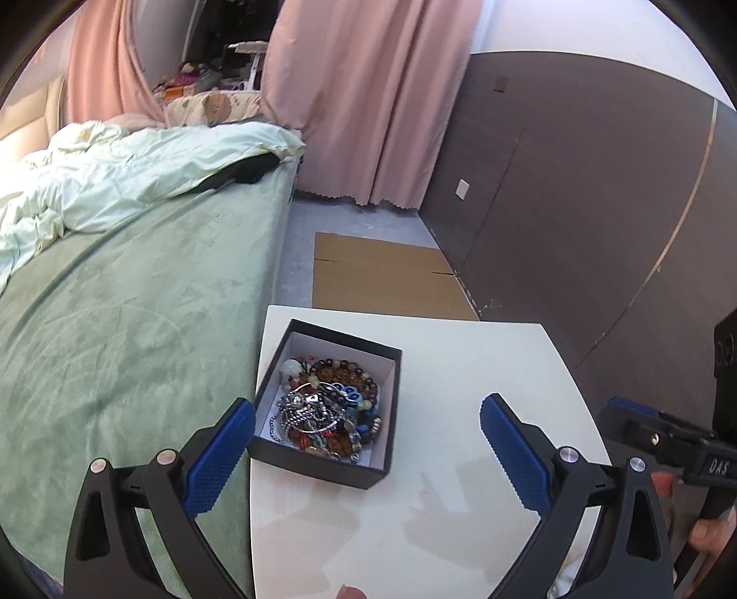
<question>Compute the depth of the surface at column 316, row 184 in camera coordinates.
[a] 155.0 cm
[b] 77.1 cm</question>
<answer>a</answer>
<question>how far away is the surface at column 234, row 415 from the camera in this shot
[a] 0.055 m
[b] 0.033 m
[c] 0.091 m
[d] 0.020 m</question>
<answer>c</answer>
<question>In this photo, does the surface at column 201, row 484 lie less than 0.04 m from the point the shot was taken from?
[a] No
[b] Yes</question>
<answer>a</answer>
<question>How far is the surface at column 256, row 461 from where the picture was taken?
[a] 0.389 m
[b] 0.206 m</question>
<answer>b</answer>
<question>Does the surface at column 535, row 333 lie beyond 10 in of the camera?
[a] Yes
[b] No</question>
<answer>a</answer>
